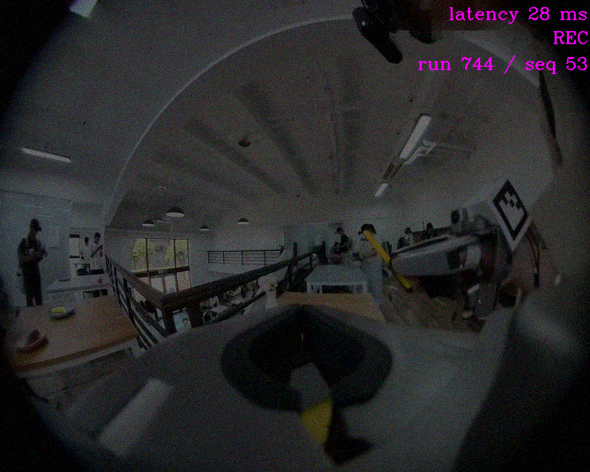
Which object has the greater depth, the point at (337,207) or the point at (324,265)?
The point at (337,207).

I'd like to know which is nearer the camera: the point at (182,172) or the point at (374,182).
The point at (182,172).

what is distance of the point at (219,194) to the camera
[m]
5.58 m.

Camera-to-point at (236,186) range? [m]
5.26 m.

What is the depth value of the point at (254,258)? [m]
6.38 m.

